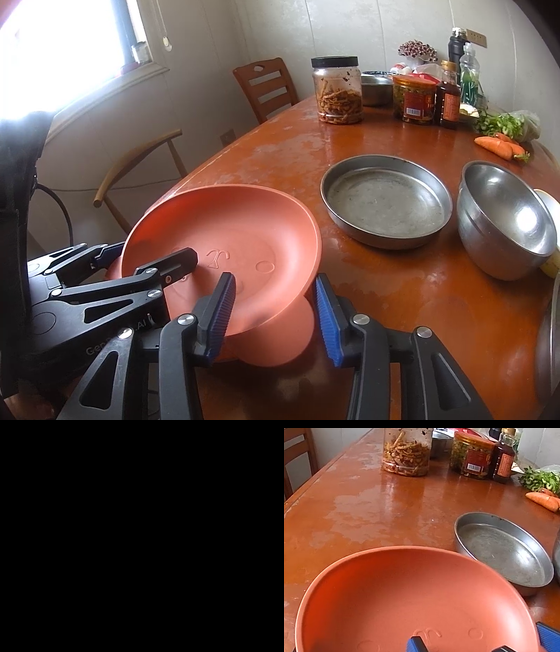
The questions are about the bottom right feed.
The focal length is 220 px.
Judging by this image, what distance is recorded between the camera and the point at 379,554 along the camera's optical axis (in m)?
0.15

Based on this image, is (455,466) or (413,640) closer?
(413,640)

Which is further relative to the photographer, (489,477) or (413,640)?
(489,477)

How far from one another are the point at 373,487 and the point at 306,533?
16.1 cm

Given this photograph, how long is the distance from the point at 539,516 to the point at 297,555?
1.496ft

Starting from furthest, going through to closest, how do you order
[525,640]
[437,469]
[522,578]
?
[437,469]
[522,578]
[525,640]

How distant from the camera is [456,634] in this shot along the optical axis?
14.4 cm

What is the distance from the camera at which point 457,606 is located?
161mm

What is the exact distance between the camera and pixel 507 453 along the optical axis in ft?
1.60

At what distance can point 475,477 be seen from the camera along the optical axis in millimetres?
501

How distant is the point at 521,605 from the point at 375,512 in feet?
0.71

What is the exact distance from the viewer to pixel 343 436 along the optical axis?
1130mm

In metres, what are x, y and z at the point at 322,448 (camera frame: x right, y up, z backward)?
(-0.548, 0.577, -1.160)

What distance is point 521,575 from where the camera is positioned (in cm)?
25.0

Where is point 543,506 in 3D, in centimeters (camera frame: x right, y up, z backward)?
(30.8, 9.6, -49.0)

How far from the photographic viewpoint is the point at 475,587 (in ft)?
0.56

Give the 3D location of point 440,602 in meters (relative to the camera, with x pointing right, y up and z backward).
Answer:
(0.014, -0.045, -0.159)

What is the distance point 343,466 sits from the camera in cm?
42.9

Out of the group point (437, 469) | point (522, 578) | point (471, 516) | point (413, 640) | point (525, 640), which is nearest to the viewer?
point (413, 640)

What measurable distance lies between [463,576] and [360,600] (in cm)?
8.3

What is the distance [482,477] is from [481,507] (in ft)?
0.54

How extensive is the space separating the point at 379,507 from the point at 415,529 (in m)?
0.07

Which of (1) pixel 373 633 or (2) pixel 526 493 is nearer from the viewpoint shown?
(1) pixel 373 633
